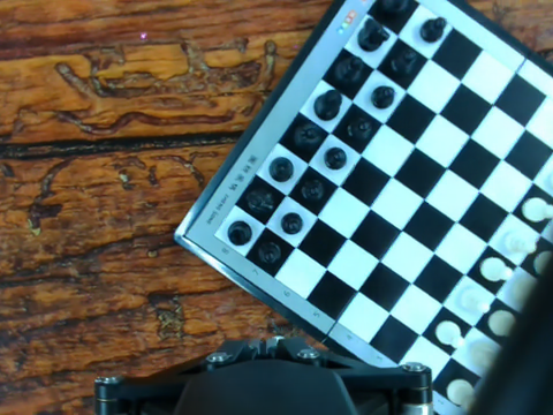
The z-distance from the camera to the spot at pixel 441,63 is 30.7 cm.
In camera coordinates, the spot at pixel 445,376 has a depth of 31.6 cm.
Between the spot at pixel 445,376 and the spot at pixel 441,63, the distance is 18.6 cm.
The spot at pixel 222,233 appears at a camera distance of 31.1 cm.
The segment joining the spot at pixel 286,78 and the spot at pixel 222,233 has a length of 9.9 cm.
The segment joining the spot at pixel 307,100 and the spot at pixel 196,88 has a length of 7.0 cm.
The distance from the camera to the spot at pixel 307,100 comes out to 30.7 cm.
